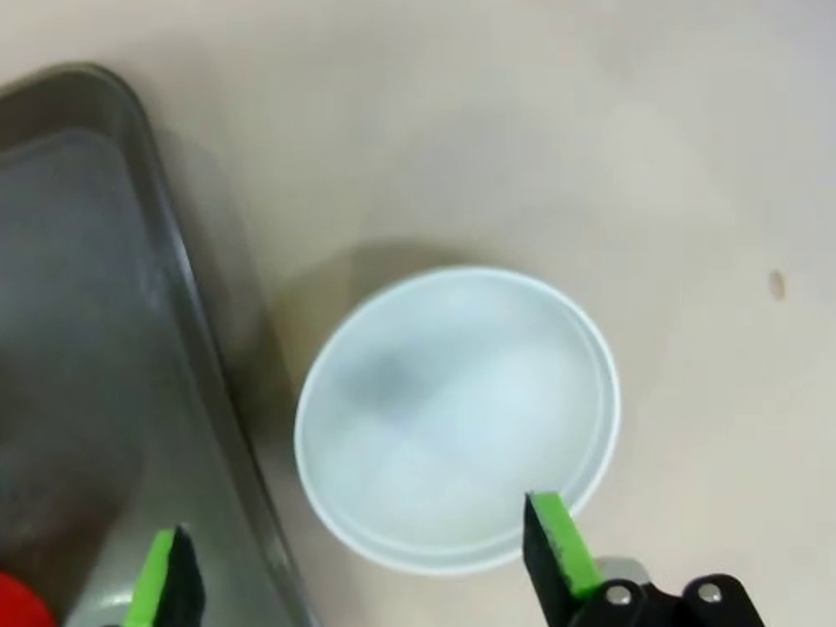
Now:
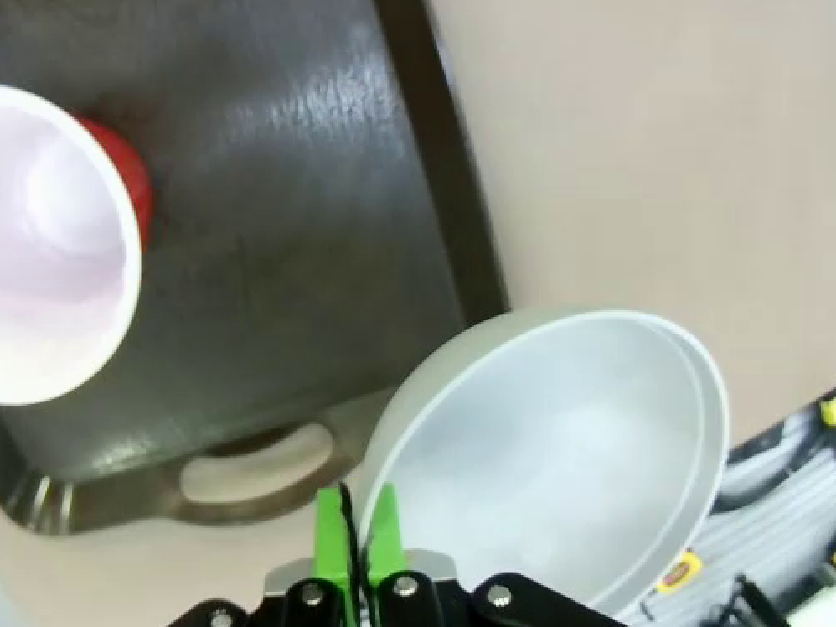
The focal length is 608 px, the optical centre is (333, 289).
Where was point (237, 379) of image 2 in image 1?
out of view
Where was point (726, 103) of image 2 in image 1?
[654, 535]
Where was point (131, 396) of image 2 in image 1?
out of view
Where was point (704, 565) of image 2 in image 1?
out of view
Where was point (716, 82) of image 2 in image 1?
[645, 520]
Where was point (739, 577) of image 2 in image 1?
out of view
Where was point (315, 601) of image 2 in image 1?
on the gripper
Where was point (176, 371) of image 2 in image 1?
out of view
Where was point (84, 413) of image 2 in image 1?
out of view
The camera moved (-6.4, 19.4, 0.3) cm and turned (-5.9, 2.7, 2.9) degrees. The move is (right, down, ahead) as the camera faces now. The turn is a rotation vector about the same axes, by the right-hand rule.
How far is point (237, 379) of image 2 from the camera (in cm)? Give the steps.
Match in image 1: out of view, so can't triangulate
Estimated depth ~ 29.9 cm
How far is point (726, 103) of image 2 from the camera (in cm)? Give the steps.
Match in image 1: (654, 535)
Lens distortion: too large to triangulate
Estimated depth ~ 28.1 cm
